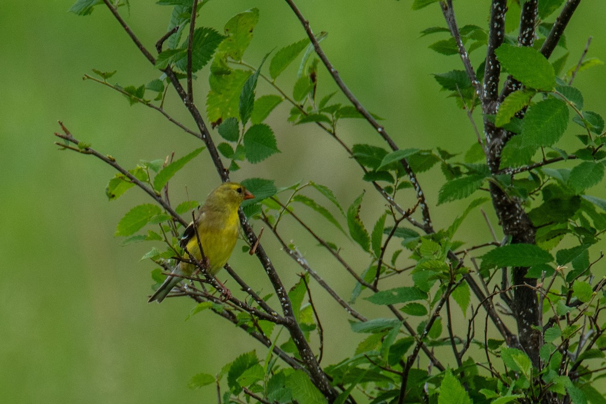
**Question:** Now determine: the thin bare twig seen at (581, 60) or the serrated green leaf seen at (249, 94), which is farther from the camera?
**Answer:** thin bare twig

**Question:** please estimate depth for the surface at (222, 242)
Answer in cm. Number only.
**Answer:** 100.3

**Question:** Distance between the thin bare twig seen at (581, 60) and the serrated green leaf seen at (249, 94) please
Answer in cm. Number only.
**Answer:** 29.0

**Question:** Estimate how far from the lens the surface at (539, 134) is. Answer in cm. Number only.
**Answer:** 61.4

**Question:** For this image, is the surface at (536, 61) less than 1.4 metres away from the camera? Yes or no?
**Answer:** yes

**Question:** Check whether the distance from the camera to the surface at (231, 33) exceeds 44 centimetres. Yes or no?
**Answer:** yes

